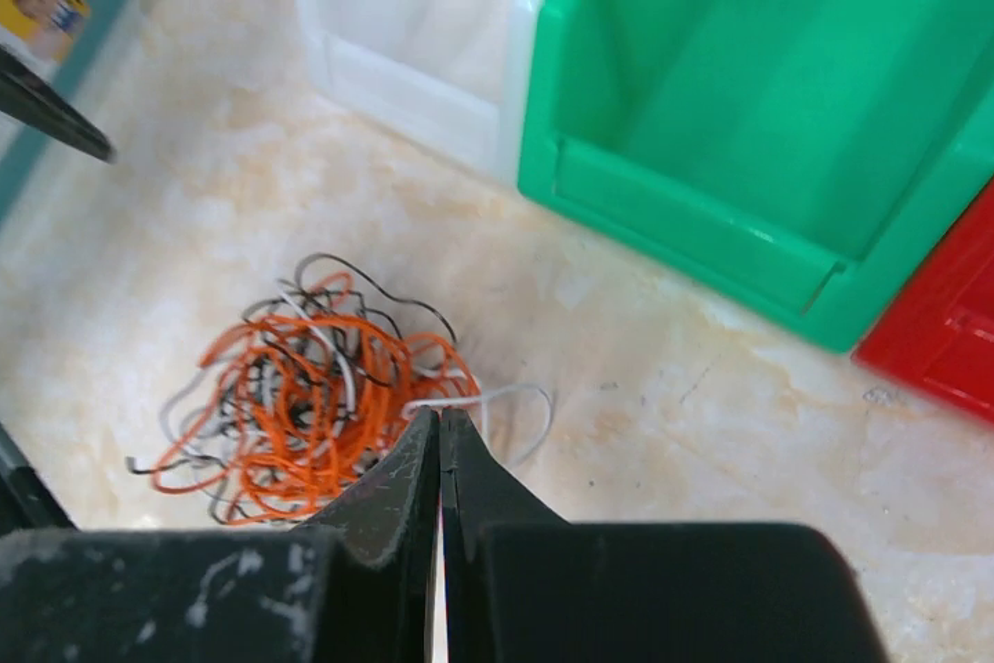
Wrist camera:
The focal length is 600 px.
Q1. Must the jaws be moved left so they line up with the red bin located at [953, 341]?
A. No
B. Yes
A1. A

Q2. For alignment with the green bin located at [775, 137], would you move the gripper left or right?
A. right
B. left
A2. A

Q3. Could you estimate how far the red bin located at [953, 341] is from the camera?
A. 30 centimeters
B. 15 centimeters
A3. B

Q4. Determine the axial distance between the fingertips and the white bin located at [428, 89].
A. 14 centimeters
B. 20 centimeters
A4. A

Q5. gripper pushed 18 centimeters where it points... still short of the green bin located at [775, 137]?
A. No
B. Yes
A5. A

